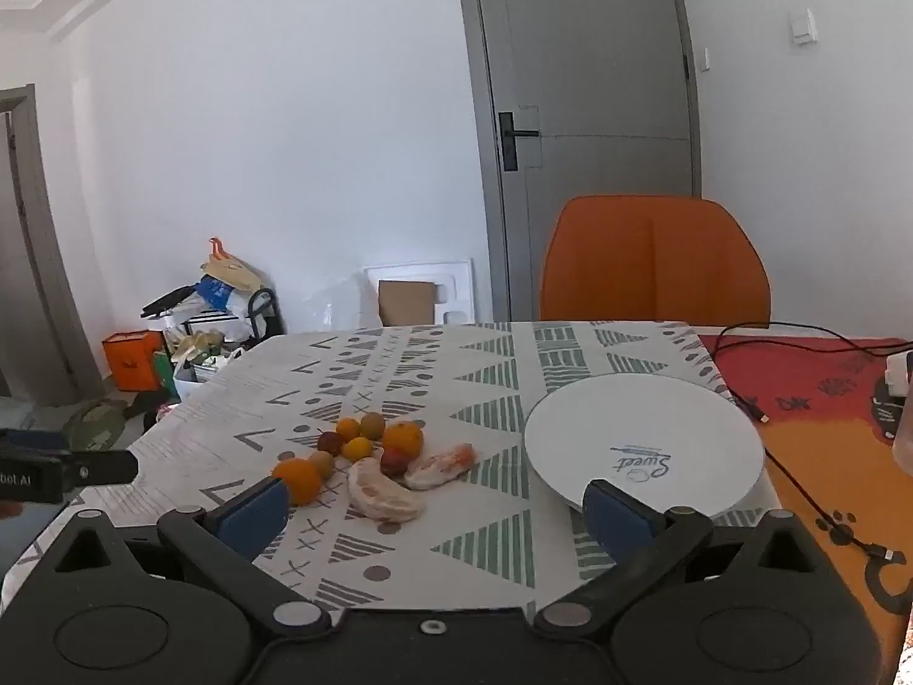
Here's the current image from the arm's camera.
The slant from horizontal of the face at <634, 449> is 1 degree.
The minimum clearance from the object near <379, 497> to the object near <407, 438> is 14 mm.
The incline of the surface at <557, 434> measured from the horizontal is 38 degrees.
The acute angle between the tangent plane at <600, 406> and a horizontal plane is 34 degrees.
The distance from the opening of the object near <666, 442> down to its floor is 33 mm.
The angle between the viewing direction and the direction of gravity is 64 degrees.
